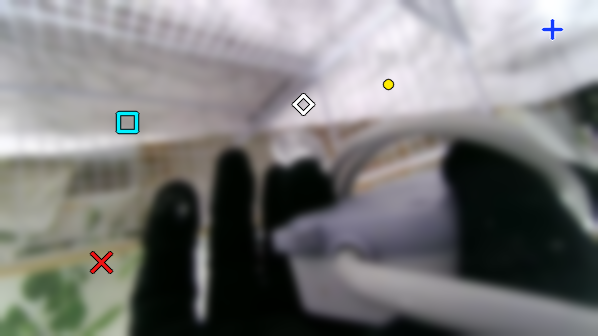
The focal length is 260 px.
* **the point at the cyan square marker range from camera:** 36.7 centimeters
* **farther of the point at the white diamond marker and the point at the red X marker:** the point at the red X marker
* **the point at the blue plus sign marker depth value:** 36.1 centimeters
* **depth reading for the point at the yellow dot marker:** 43.4 centimeters
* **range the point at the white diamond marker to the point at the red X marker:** 59.0 centimeters
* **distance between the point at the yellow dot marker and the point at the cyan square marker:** 41.5 centimeters
